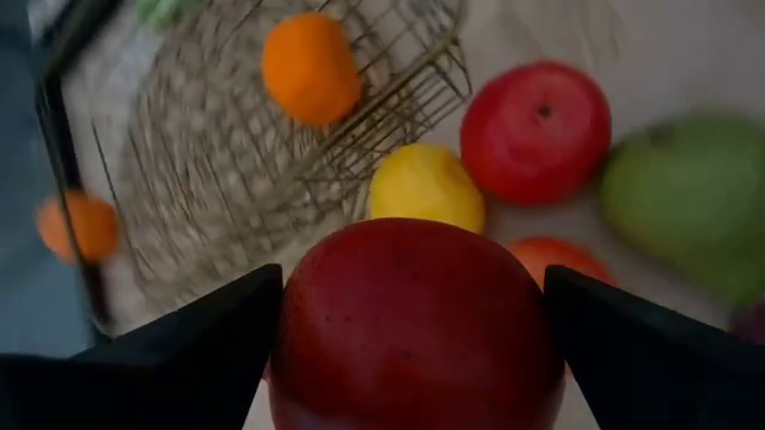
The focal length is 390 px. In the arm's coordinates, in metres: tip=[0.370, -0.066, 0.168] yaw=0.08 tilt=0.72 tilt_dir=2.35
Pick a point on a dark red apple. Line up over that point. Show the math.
Dark red apple: at (411, 323)
Spot straight below the gripper: (421, 286)
Error right in the image ≈ 0.006 m (measured parallel to the ground, though from here the point appears left of the landing spot)
Error up in the image ≈ -0.009 m
Image right, in the arm's axes = (cos(yaw), sin(yaw)) = (cos(0.08), sin(0.08)) = (0.997, 0.080)
Image up, in the arm's axes = (-sin(yaw), cos(yaw)) = (-0.080, 0.997)
Move = error right × image right + error up × image up = 0.006 × (0.997, 0.080) + (-0.009) × (-0.080, 0.997) = (0.007, -0.008) m
New position = tip + move = (0.370, -0.066) + (0.007, -0.008) = (0.377, -0.074) m
Length of the move = √(0.007² + (-0.008)²) = 0.011 m
Lined up before moving (within 0.02 m)? 0.011 < 0.02, so yes
